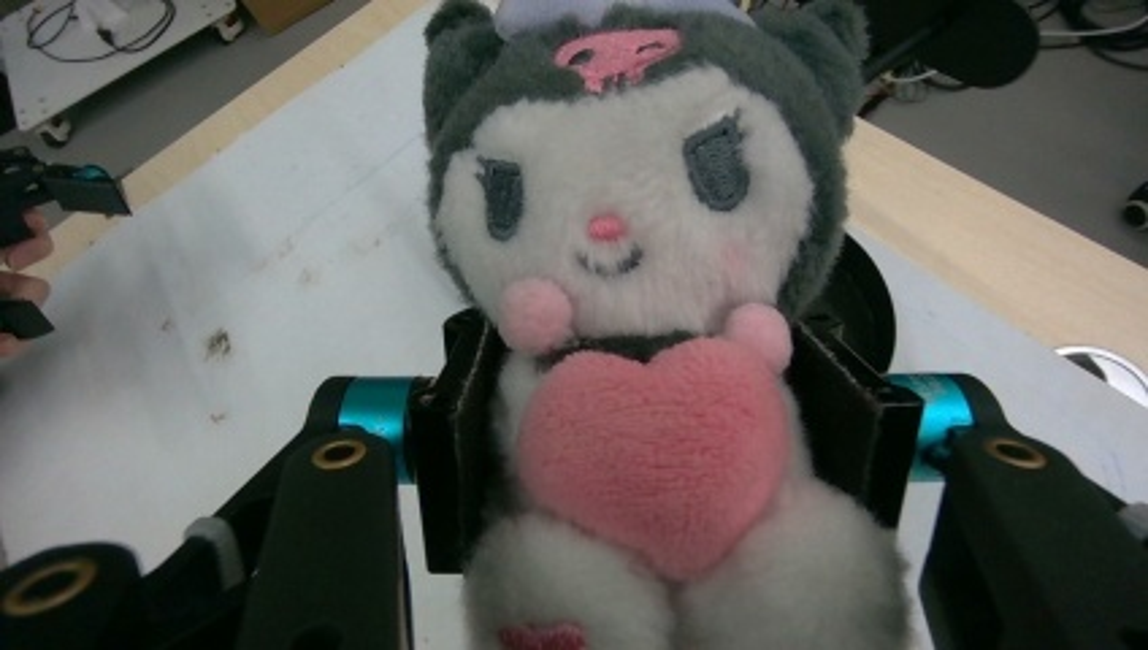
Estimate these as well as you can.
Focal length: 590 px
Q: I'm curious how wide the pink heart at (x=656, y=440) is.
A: 1.2 inches.
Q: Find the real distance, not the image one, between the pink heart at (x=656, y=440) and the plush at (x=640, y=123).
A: 1.6 inches.
